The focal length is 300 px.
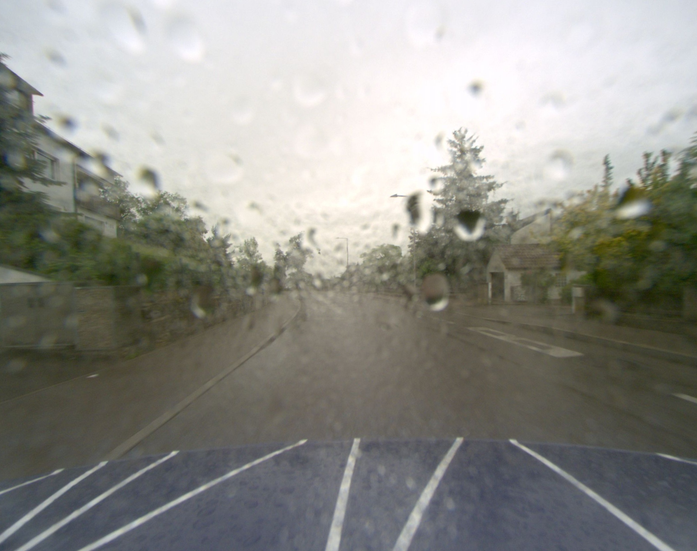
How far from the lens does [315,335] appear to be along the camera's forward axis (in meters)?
10.2

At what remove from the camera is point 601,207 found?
956 centimetres

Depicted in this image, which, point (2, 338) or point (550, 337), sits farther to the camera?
point (550, 337)

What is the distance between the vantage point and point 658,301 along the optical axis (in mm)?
7850

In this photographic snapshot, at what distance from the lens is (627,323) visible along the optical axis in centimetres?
866

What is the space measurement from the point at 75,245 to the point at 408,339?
984 cm

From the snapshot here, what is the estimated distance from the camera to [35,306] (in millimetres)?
5969

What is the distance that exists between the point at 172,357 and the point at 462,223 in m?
24.7

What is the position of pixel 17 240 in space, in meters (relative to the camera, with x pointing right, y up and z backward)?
(-7.59, 0.79, -7.26)

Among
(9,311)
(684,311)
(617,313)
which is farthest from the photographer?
(617,313)

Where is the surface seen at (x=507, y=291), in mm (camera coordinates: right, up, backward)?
(11063, -1146, -20636)

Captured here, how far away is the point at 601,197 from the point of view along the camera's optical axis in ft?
31.6

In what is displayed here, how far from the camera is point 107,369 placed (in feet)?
19.3

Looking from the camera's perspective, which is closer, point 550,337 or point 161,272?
point 550,337

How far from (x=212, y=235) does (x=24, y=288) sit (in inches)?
1900

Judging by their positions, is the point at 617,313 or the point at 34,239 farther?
the point at 617,313

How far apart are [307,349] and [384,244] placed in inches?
1651

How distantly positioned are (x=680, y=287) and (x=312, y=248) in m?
62.3

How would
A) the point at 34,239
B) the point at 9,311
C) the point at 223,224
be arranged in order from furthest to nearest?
1. the point at 223,224
2. the point at 34,239
3. the point at 9,311

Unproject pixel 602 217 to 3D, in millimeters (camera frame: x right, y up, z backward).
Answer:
(7594, 1701, -8886)

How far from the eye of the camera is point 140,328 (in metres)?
7.06

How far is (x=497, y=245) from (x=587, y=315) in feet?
47.2

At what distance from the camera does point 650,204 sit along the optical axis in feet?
27.0
